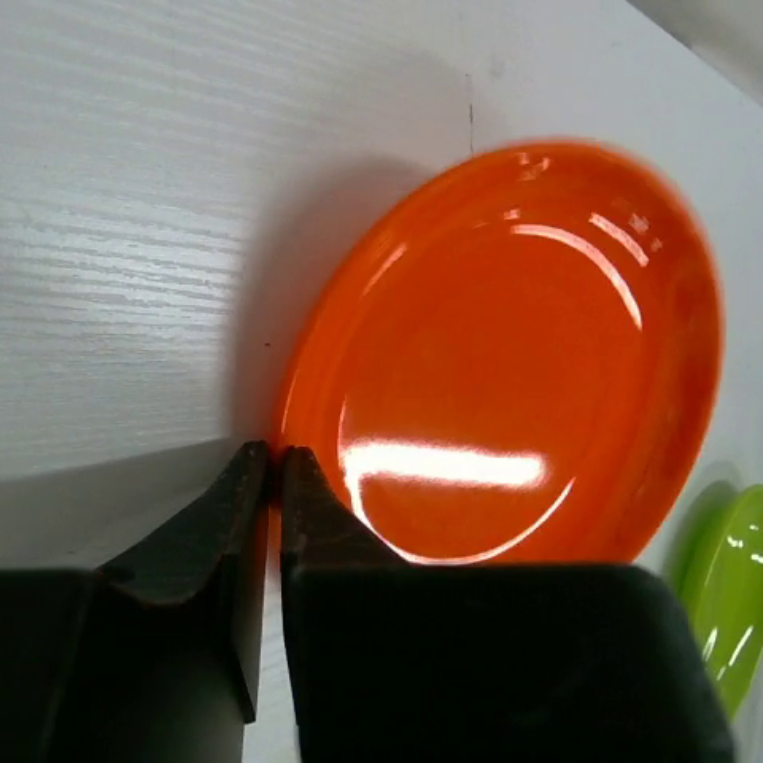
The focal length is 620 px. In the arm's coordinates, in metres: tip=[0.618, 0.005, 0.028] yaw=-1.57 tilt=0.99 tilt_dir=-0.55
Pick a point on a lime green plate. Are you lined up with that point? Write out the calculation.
Lime green plate: at (730, 579)
Spot straight below the gripper: (264, 456)
Error right in the image ≈ 0.356 m
Error up in the image ≈ -0.125 m
Image right, in the arm's axes = (cos(yaw), sin(yaw)) = (cos(-1.57), sin(-1.57)) = (0.001, -1.000)
Image up, in the arm's axes = (-sin(yaw), cos(yaw)) = (1.000, 0.001)
Move = error right × image right + error up × image up = 0.356 × (0.001, -1.000) + (-0.125) × (1.000, 0.001) = (-0.125, -0.356) m
New position = tip + move = (0.618, 0.005) + (-0.125, -0.356) = (0.493, -0.351) m
Distance to move = √((-0.125)² + (-0.356)²) = 0.377 m
Lined up (within 0.02 m)? 0.377 ≥ 0.02, so no
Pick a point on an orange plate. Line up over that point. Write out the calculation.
Orange plate: at (504, 372)
Spot straight below the gripper: (264, 456)
Error right in the image ≈ 0.079 m
Error up in the image ≈ 0.018 m
Image right, in the arm's axes = (cos(yaw), sin(yaw)) = (cos(-1.57), sin(-1.57)) = (0.001, -1.000)
Image up, in the arm's axes = (-sin(yaw), cos(yaw)) = (1.000, 0.001)
Move = error right × image right + error up × image up = 0.079 × (0.001, -1.000) + 0.018 × (1.000, 0.001) = (0.018, -0.079) m
New position = tip + move = (0.618, 0.005) + (0.018, -0.079) = (0.636, -0.074) m
Distance to move = √(0.018² + (-0.079)²) = 0.081 m
Lined up before the move (within 0.02 m)? 0.081 ≥ 0.02, so no
